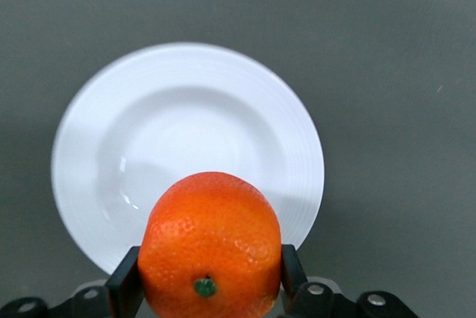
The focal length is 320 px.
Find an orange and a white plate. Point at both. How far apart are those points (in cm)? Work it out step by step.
Orange: at (209, 256), depth ≈ 12.3 cm
White plate: at (171, 111), depth ≈ 26.9 cm
Gap across the image ≈ 8.6 cm
Depth gap = 26.9 - 12.3 = 14.6 cm
Total distance = √(gap across the image² + depth gap²) = √(8.6² + 14.6²) = 16.9 cm
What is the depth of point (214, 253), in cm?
12.3
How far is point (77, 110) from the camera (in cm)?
25.4
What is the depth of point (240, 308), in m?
0.13
